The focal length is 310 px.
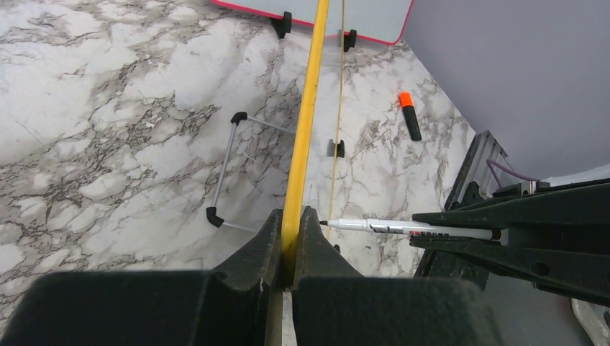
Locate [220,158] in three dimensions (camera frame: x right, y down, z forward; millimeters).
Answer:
(-107, -22, 379)

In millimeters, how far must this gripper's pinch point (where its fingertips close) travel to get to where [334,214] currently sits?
303

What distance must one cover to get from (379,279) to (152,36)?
44.8 centimetres

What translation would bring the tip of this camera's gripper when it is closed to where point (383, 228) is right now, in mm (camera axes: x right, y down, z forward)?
(62, 19, 78)

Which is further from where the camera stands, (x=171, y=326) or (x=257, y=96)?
(x=257, y=96)

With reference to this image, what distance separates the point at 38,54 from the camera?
31.0 centimetres

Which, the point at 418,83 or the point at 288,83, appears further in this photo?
the point at 418,83

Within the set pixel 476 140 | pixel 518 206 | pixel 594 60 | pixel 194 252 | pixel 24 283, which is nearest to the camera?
pixel 518 206

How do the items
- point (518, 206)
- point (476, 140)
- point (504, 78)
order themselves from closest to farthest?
1. point (518, 206)
2. point (504, 78)
3. point (476, 140)

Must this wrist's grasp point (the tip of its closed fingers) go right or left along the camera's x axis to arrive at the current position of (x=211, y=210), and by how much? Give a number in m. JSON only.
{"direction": "left", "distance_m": 0.100}

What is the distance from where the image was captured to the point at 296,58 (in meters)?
0.520

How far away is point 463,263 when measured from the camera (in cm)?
54.5

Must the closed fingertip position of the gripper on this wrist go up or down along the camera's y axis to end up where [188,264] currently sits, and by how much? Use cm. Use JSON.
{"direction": "down", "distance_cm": 7.2}

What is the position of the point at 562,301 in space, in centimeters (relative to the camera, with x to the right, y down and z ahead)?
(58.6, 28.8, 70.9)

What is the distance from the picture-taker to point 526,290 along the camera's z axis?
64.4cm

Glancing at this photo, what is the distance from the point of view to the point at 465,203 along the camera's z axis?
62.7 centimetres

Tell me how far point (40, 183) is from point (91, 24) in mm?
196

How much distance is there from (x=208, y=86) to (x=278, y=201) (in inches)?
6.88

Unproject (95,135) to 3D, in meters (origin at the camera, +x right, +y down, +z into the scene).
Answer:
(-0.215, -0.042, 0.312)

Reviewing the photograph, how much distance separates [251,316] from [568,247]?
0.708 ft

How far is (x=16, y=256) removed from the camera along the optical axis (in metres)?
0.250

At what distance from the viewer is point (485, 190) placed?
2.316 ft

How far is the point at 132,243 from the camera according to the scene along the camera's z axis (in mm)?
297

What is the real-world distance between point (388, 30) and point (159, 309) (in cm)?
70.1

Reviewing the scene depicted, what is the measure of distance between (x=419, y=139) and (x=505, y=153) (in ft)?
1.183

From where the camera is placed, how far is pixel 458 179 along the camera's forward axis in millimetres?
667

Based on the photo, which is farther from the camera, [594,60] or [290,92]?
[594,60]
